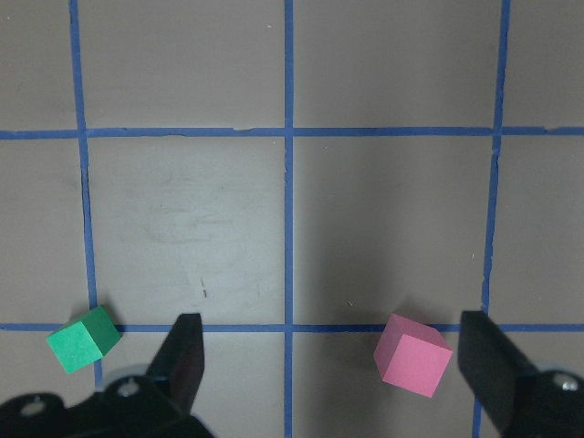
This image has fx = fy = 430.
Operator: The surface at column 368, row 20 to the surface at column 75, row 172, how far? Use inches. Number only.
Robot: 14.7
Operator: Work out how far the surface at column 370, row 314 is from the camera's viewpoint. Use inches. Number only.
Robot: 20.4
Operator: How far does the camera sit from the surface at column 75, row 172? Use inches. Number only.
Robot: 19.4
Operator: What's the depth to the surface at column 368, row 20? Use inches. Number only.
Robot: 18.4
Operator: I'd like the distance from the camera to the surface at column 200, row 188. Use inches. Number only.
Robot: 19.5
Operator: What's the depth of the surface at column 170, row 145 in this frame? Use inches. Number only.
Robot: 19.2
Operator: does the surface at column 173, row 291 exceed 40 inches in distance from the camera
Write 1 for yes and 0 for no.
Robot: 0
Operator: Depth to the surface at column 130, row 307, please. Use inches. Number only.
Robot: 20.4
